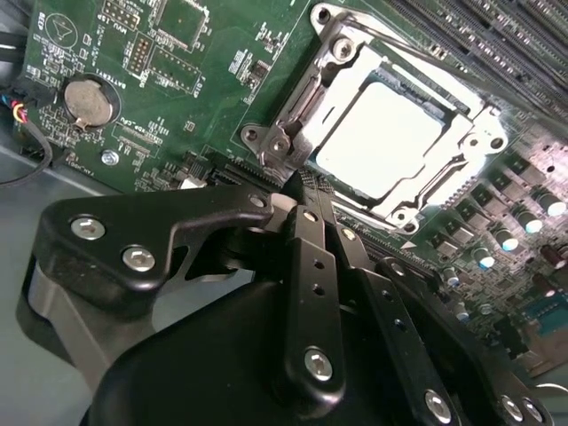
- point [112, 216] depth (from camera): 76 mm
- point [312, 117] depth (from camera): 146 mm
- point [294, 227] depth (from camera): 108 mm
- point [149, 85] depth (from camera): 149 mm
- point [455, 279] depth (from camera): 192 mm
- point [134, 171] depth (from camera): 172 mm
- point [287, 336] depth: 65 mm
